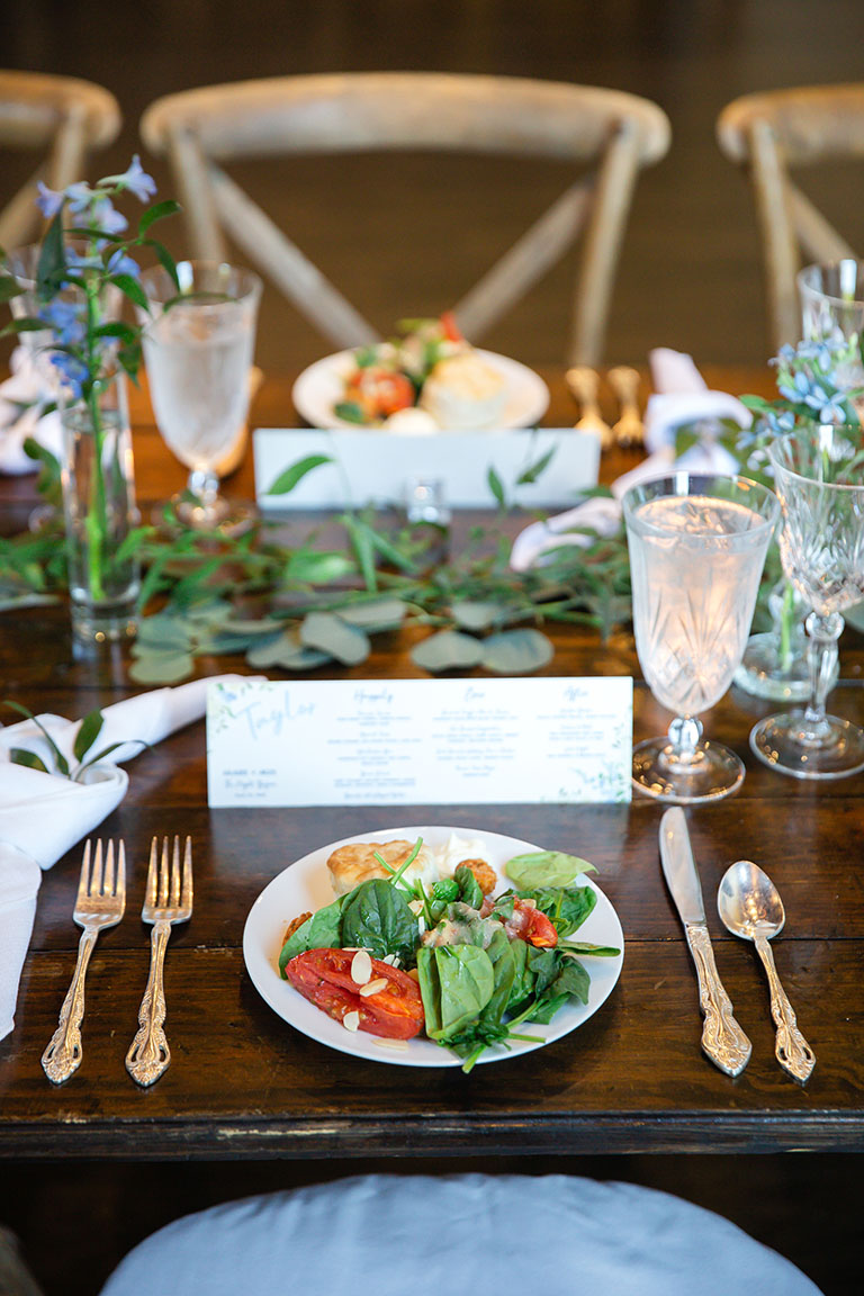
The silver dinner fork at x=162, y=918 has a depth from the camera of 111.3 cm.
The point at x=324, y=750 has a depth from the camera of 120.0 cm.
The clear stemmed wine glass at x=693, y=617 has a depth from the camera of 119.4 cm.
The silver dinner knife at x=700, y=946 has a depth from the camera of 109.1 cm.
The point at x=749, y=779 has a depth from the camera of 124.0 cm.
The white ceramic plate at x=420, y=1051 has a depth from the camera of 101.0 cm.
